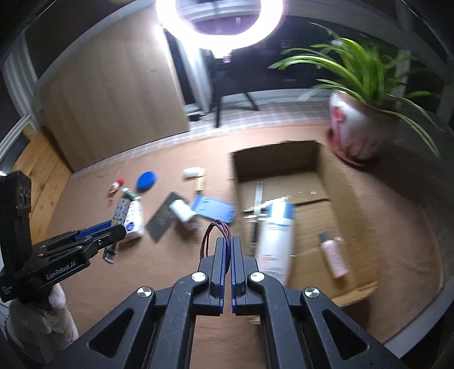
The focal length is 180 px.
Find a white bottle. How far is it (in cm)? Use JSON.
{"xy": [273, 251], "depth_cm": 20.9}
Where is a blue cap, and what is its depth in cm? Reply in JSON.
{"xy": [147, 180], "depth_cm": 36.6}
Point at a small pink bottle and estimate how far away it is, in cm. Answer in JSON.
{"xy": [331, 251], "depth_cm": 19.9}
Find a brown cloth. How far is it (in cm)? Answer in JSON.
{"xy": [226, 341], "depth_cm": 17.8}
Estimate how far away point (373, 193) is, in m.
0.258
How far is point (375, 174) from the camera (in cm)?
28.0
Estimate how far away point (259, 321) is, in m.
0.142
